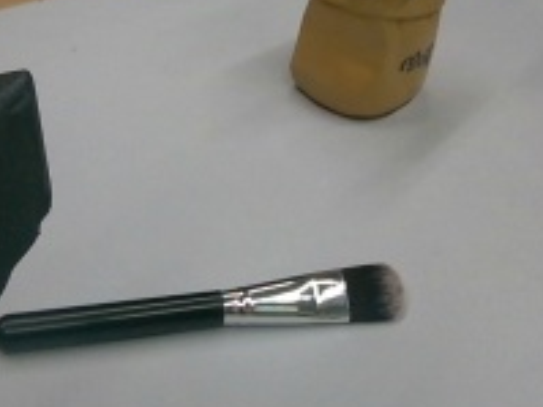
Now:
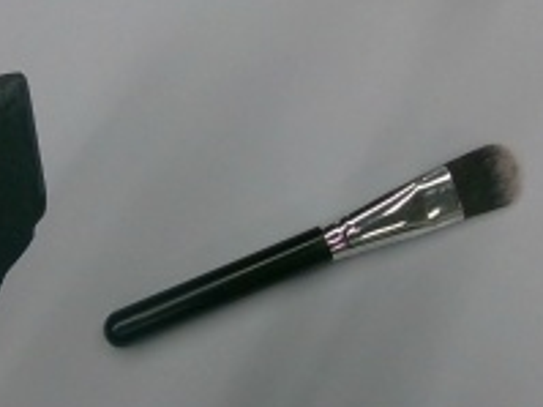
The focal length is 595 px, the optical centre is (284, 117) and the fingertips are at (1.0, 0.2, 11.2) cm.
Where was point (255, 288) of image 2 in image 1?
[145, 328]
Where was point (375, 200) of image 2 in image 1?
[273, 281]
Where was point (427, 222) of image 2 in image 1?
[315, 314]
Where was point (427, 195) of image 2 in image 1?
[318, 290]
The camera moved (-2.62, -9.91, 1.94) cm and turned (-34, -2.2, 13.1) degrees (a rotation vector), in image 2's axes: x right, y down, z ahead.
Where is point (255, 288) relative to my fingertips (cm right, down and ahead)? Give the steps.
Same point in image 1: (145, 328)
Lens distortion: small
With the camera's turn undone = (145, 328) rotated by (34, 2.2, -13.1) degrees = (183, -11)
Parallax in y = -11 - 288 = -299 px
Pixels from centre = -11 - 117 = -128 px
Depth = (focal length * move down - pixels from centre * move ahead) / parallax = (595 * (-9.91) - (-128) * 1.94) / (-299) = (-5896.45 - (-248.32)) / (-299) = -5648.13 / (-299) = 18.9 cm
Right of the camera = (x - centre x) * depth / focal length = (255 - 284) * 18.9 / 595 = -0.9 cm
Down from the camera = (y - centre y) * depth / focal length = (288 - 117) * 18.9 / 595 = 5.4 cm
From the fingertips = (right, down, depth) - fingertips = (-0.9, 5.4, 18.9) - (1.0, 0.2, 11.2) = (-1.9, 5.2, 7.7) cm
If I closed now, would that point be between the fingertips? no
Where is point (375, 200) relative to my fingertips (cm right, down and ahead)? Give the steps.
Same point in image 1: (273, 281)
Lens distortion: small
With the camera's turn undone = (273, 281) rotated by (34, 2.2, -13.1) degrees = (293, -85)
Parallax in y = -85 - 200 = -285 px
Pixels from centre = -85 - 117 = -202 px
Depth = (focal length * move down - pixels from centre * move ahead) / parallax = (595 * (-9.91) - (-202) * 1.94) / (-285) = (-5896.45 - (-391.88)) / (-285) = -5504.57 / (-285) = 19.3 cm
Right of the camera = (x - centre x) * depth / focal length = (375 - 284) * 19.3 / 595 = 3.0 cm
Down from the camera = (y - centre y) * depth / focal length = (200 - 117) * 19.3 / 595 = 2.7 cm
From the fingertips = (right, down, depth) - fingertips = (3.0, 2.7, 19.3) - (1.0, 0.2, 11.2) = (2.0, 2.5, 8.1) cm
If I closed now, would that point be between the fingertips? no
